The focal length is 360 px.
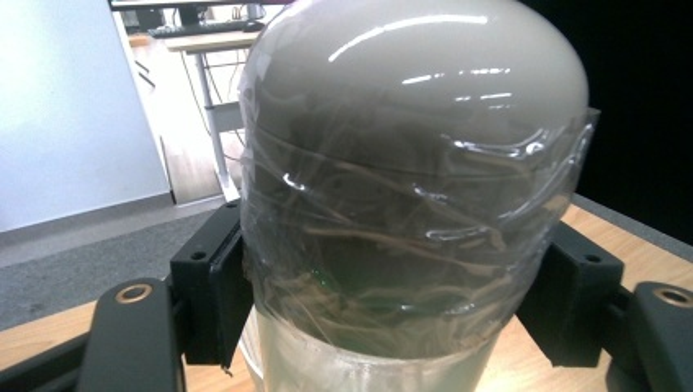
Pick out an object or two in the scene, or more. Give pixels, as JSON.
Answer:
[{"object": "bottle", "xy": [409, 188]}]

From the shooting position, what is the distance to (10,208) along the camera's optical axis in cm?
132.5

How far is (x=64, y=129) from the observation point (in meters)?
1.302

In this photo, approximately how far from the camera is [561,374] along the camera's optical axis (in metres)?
0.302

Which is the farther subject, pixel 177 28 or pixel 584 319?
pixel 177 28

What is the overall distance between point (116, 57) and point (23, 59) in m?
0.263

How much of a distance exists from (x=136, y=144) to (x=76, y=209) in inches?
14.25

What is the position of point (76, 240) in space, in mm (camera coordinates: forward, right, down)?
(1399, -1076, 177)

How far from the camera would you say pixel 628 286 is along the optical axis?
383 millimetres

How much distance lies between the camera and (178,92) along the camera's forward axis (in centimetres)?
313.5

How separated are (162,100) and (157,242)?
6.523ft

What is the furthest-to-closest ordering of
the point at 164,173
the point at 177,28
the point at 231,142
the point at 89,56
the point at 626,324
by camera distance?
1. the point at 231,142
2. the point at 164,173
3. the point at 177,28
4. the point at 89,56
5. the point at 626,324

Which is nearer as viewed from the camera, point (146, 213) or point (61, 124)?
point (61, 124)

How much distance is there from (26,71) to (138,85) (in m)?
0.326

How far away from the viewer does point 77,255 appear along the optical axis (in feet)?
4.407

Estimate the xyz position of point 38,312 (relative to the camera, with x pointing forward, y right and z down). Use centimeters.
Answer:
(113.2, -99.2, 37.5)

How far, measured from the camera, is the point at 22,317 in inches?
44.00

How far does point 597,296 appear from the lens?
6.8 centimetres
